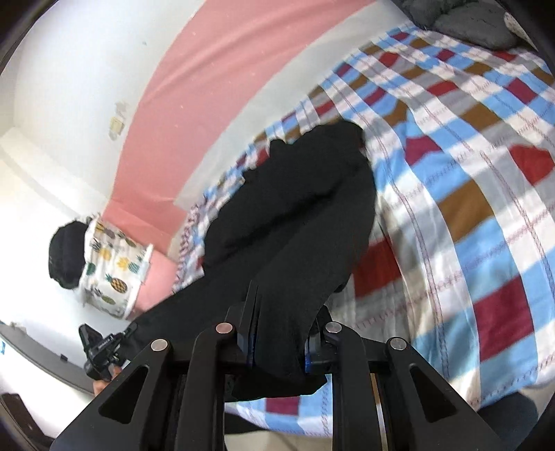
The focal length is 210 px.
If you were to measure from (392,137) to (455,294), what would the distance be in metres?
0.323

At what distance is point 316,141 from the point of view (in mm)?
468

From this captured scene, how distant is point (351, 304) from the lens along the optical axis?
0.272 metres

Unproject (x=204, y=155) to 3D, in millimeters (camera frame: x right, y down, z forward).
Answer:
(-366, -401, 1005)

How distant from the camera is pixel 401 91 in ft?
1.238

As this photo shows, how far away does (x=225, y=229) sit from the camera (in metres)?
0.559

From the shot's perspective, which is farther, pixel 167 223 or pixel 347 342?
pixel 167 223

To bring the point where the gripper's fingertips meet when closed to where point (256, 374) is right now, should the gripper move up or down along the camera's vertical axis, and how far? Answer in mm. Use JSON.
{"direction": "down", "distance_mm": 18}

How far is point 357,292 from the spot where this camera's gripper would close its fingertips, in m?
0.189

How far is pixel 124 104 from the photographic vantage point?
724 mm

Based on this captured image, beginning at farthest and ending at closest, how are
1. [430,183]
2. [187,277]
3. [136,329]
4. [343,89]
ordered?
1. [187,277]
2. [343,89]
3. [136,329]
4. [430,183]

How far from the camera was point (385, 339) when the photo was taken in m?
0.209

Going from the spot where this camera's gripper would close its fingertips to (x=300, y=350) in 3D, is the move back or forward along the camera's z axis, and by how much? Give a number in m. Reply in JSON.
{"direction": "back", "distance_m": 0.053}

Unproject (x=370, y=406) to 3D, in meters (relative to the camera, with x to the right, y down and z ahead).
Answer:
(0.025, 0.046, 0.039)

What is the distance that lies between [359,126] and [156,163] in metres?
1.071

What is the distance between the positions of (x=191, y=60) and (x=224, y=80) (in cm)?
18.1

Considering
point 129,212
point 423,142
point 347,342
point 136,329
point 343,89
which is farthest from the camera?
point 129,212

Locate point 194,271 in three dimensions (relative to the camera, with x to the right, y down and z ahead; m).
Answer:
(-0.318, 0.145, 0.784)

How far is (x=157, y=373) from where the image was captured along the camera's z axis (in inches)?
1.95

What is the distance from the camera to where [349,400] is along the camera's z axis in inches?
1.66

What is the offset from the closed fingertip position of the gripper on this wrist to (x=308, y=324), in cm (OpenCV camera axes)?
(1.2, 0.1, -4.7)

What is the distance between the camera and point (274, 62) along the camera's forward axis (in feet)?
2.115

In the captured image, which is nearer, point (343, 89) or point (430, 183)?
point (430, 183)

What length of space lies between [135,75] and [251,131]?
2.175 feet

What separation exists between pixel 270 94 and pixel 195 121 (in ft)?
1.219

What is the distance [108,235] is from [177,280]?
0.481m

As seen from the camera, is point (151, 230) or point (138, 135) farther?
point (151, 230)
